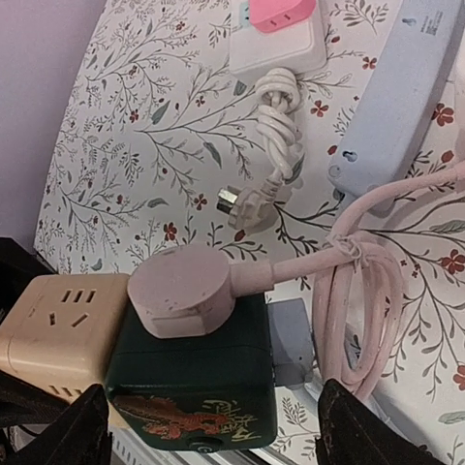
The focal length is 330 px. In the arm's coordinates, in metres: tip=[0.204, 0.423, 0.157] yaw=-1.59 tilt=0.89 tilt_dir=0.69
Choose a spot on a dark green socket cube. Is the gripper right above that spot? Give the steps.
Dark green socket cube: pixel (198, 394)
Where the gripper would land: (212, 401)
Offset right in the picture ≈ -0.003 m
Offset up in the picture ≈ 0.003 m
Picture right, in the arm's axes = (cos(yaw), sin(yaw)) = (cos(-1.59), sin(-1.59)) = (-0.019, -1.000)
Picture up, in the arm's axes = (-sin(yaw), cos(yaw)) = (1.000, -0.019)
Move = offset right × picture right + offset up × picture up = -0.003 × (-0.019, -1.000) + 0.003 × (1.000, -0.019) = (0.003, 0.003) m
Goal = tip + move = (0.204, 0.423) + (0.003, 0.003) = (0.207, 0.426) m
Distance to move = √(0.003² + 0.003²) = 0.004 m
Lined up (within 0.02 m)? 0.004 < 0.02, so yes
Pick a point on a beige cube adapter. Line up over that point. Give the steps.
Beige cube adapter: pixel (55, 339)
Where the gripper would land: (212, 401)
Offset right in the picture ≈ -0.058 m
Offset up in the picture ≈ 0.016 m
Picture right, in the arm's axes = (cos(yaw), sin(yaw)) = (cos(-1.59), sin(-1.59)) = (-0.019, -1.000)
Picture up, in the arm's axes = (-sin(yaw), cos(yaw)) = (1.000, -0.019)
Move = offset right × picture right + offset up × picture up = -0.058 × (-0.019, -1.000) + 0.016 × (1.000, -0.019) = (0.017, 0.058) m
Goal = tip + move = (0.204, 0.423) + (0.017, 0.058) = (0.221, 0.481) m
Distance to move = √(0.017² + 0.058²) = 0.060 m
Lined up to begin with (within 0.02 m)? 0.060 ≥ 0.02, so no
